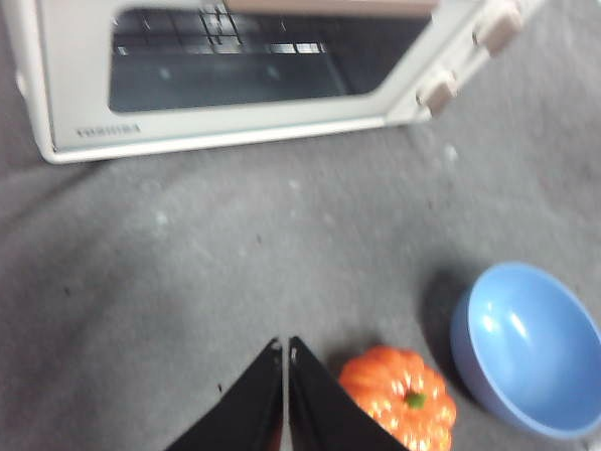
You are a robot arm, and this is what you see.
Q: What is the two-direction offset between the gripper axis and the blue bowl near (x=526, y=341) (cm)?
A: Right by 21.6 cm / down by 16.0 cm.
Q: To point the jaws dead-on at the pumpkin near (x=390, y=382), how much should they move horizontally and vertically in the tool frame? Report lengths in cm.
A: Right by 6.7 cm / down by 12.1 cm.
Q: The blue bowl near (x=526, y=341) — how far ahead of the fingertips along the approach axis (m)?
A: 0.254 m.
